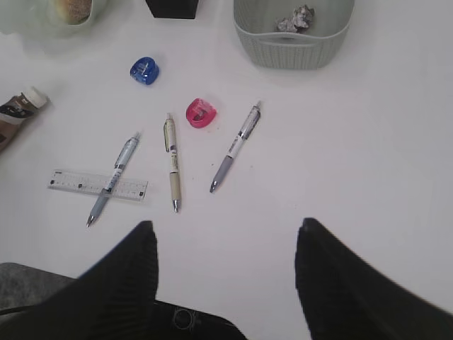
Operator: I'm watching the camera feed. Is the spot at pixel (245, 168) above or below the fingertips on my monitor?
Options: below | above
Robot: above
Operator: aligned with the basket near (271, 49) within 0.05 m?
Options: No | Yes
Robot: No
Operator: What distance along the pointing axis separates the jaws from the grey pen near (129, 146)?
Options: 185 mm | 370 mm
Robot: 370 mm
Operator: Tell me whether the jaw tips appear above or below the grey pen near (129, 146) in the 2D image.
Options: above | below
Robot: below
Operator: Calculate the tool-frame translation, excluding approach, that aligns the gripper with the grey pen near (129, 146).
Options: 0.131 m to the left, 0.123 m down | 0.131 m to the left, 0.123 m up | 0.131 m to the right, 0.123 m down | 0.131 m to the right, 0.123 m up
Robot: 0.131 m to the left, 0.123 m down
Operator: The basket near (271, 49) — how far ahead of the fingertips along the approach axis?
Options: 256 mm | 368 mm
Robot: 368 mm
